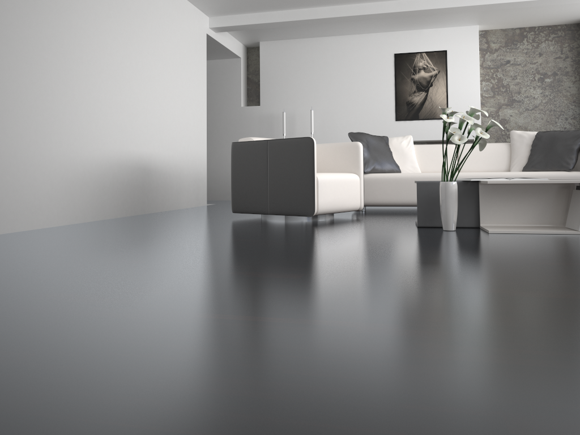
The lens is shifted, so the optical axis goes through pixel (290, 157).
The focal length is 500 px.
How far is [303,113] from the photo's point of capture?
7670 millimetres

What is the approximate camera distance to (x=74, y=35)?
396 cm

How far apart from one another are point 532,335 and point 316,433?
64cm

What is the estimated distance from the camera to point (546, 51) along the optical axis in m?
7.16

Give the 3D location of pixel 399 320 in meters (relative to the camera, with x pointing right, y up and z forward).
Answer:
(0.26, -0.39, 1.20)

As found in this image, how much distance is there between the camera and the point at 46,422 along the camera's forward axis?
71cm

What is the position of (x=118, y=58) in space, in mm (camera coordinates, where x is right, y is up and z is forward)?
(-1567, 906, 4560)

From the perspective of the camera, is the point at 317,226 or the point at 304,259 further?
the point at 317,226

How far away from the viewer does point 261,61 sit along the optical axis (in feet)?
25.8

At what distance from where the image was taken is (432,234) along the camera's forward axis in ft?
9.81

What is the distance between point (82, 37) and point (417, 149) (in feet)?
11.6

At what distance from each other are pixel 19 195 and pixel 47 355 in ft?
9.02

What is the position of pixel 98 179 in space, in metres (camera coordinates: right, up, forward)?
(-1.62, -0.18, 4.23)

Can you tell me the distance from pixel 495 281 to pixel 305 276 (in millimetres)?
631

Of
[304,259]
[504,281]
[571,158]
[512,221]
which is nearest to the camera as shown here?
[504,281]

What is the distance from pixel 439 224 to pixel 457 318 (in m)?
2.24

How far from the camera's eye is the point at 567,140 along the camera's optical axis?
483cm

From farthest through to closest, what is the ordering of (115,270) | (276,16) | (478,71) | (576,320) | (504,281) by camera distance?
(478,71)
(276,16)
(115,270)
(504,281)
(576,320)

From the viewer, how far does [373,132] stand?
7.41m

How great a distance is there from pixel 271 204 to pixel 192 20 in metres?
3.15

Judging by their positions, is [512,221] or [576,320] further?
[512,221]

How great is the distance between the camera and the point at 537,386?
813mm

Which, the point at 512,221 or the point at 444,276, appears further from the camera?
the point at 512,221
